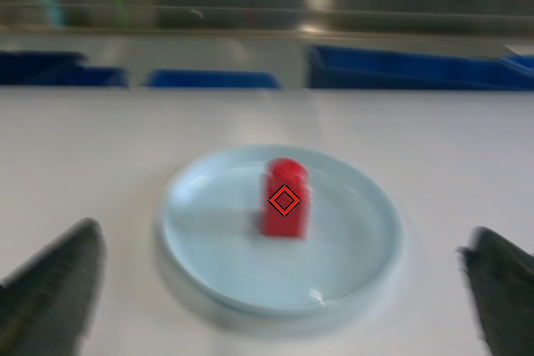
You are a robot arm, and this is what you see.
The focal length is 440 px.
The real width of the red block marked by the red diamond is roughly 0.03 m.
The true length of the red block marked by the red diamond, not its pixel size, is 0.06 m.
